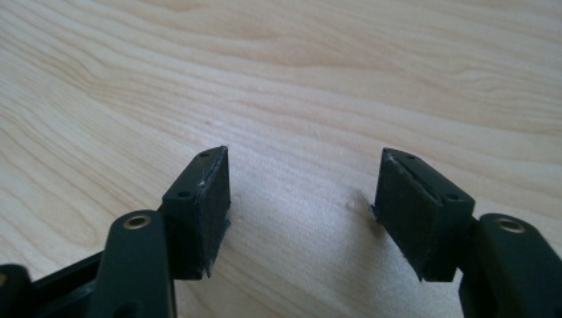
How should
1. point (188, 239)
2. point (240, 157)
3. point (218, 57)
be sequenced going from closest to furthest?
point (188, 239)
point (240, 157)
point (218, 57)

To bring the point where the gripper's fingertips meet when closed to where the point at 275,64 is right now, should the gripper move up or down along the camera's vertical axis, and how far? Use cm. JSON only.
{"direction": "up", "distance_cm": 5.5}

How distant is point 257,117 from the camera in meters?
0.129

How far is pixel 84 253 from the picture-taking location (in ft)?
0.319

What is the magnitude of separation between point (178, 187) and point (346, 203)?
66mm

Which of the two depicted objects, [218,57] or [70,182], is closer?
[70,182]

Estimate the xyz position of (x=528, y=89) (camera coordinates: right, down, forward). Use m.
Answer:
(0.127, -0.036, 0.147)

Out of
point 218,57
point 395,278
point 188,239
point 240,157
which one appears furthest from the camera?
point 218,57

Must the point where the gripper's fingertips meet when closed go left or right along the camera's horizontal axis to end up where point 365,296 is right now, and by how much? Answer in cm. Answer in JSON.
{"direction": "right", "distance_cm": 1.9}

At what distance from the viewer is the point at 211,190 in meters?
0.074

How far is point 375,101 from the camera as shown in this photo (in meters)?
0.137

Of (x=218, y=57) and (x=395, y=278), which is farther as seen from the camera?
(x=218, y=57)

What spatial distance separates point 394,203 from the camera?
0.273 ft

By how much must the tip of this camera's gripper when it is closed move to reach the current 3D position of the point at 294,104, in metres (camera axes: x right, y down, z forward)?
(-0.002, -0.032, 0.022)

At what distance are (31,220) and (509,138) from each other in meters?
0.198

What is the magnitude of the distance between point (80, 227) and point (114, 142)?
1.43 inches

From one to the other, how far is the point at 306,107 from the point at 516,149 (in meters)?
0.095

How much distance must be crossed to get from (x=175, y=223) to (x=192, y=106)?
77 mm

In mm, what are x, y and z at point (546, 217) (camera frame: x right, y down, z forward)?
(104, 23, 112)

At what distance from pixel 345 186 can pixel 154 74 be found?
10.5 centimetres

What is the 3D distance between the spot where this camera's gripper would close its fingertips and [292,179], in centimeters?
0.5

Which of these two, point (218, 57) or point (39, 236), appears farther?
point (218, 57)

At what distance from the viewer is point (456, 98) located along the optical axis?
5.55 inches

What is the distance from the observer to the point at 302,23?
0.165 metres

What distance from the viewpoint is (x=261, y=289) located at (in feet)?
0.309

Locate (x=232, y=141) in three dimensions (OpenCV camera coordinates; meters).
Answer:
(-0.020, -0.007, 0.123)

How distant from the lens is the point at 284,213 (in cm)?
10.8
